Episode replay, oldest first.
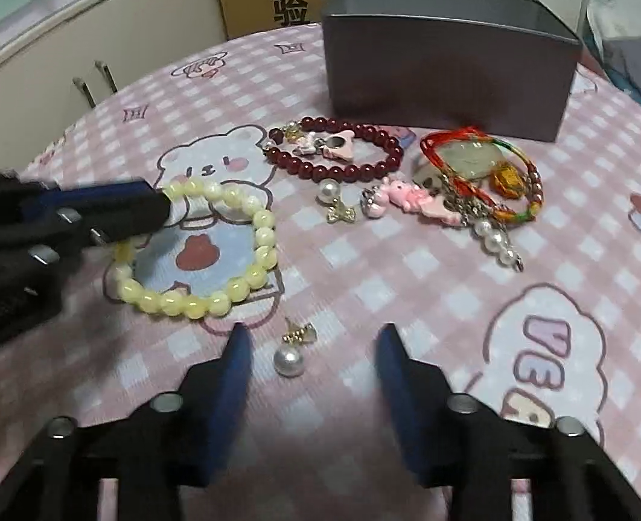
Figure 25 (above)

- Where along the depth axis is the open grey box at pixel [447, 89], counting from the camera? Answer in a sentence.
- The open grey box at pixel [447, 89] sits about 176 mm away.
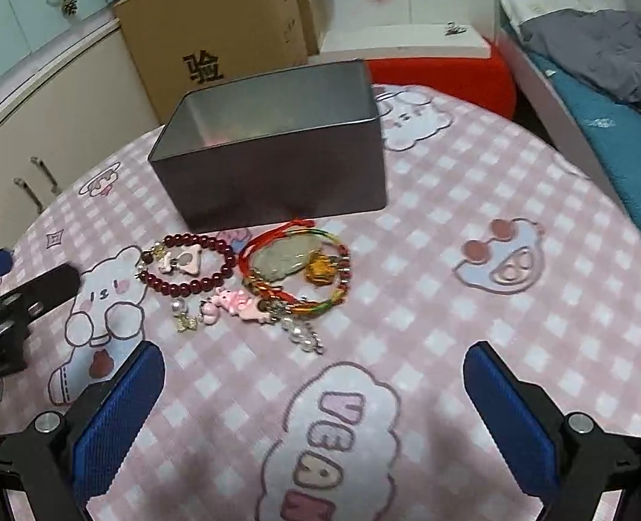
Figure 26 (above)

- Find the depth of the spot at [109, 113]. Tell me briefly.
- 828 mm, roughly.
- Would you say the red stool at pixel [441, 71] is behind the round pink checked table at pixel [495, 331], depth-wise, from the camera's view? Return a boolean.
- true
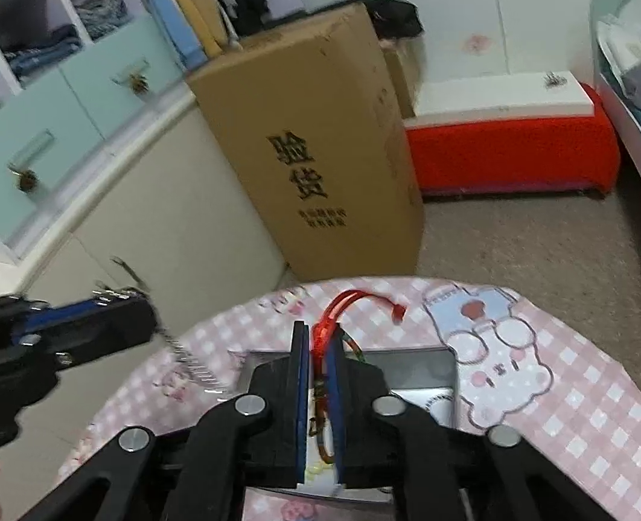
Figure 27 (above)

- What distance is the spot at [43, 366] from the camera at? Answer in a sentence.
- The spot at [43, 366] sits about 92 mm away.
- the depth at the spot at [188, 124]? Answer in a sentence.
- Its depth is about 905 mm.
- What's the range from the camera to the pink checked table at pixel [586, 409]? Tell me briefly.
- 189 mm.
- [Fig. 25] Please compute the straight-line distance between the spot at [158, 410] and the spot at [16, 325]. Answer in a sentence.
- I get 40 mm.
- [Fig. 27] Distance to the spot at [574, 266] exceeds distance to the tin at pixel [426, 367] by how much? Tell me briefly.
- 759 mm farther.
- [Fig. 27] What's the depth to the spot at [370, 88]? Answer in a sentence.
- The spot at [370, 88] sits about 836 mm away.
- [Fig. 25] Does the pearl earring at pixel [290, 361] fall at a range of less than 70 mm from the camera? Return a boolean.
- false
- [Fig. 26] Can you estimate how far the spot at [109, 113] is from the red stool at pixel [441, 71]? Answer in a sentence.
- The distance is about 1071 mm.
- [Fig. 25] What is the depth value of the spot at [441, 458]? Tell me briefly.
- Estimated at 67 mm.
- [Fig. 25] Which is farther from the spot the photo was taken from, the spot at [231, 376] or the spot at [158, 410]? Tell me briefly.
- The spot at [231, 376], by depth.
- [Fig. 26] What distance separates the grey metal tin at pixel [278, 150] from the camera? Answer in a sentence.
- It's 200 mm away.
